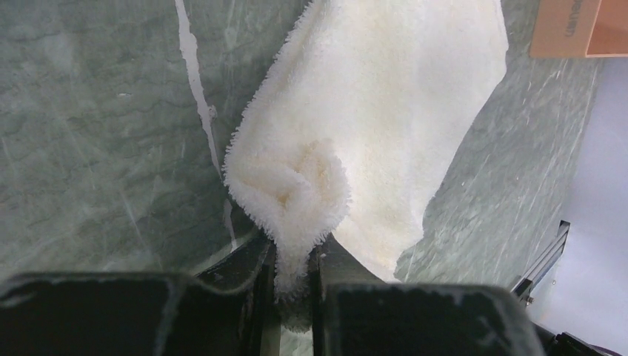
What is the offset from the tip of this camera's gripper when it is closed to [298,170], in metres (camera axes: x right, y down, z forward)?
(-0.001, -0.022, 0.002)

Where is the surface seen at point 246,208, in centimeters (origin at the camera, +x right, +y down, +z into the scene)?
(-2.9, 1.3, 14.0)

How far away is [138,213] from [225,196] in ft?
0.112

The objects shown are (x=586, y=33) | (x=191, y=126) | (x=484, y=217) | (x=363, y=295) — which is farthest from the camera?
(x=484, y=217)

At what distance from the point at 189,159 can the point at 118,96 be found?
0.107 ft

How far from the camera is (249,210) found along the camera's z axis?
0.139 meters

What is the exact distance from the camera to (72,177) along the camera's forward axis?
0.103 m

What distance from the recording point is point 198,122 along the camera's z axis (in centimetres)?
12.3

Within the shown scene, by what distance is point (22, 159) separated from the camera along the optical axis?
0.094 meters

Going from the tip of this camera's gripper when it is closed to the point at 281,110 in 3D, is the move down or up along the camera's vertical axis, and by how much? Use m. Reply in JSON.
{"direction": "up", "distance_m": 0.048}

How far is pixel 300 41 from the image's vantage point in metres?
0.136

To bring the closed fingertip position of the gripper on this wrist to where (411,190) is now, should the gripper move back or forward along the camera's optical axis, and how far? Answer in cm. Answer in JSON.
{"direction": "forward", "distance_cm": 5.0}

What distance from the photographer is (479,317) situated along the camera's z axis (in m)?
0.031

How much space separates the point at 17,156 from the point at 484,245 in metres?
0.396

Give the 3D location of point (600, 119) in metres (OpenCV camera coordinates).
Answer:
(0.471, -0.099, 0.518)

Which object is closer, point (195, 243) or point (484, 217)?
point (195, 243)

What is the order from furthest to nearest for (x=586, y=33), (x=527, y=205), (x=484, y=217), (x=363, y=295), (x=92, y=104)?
(x=527, y=205) > (x=484, y=217) > (x=586, y=33) > (x=92, y=104) > (x=363, y=295)

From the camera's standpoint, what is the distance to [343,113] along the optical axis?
15.7cm

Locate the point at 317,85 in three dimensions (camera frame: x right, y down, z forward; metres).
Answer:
(0.002, -0.042, 0.143)

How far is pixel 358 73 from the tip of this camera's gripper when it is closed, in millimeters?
74

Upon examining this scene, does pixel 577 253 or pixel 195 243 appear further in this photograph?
pixel 577 253

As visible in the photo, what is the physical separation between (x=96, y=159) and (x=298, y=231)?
0.237 ft

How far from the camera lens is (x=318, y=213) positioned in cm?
12.6

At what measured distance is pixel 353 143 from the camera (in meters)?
0.166

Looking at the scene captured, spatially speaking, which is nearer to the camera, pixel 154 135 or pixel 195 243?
pixel 154 135

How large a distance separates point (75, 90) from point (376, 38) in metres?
0.123

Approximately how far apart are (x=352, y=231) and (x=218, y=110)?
0.329 feet
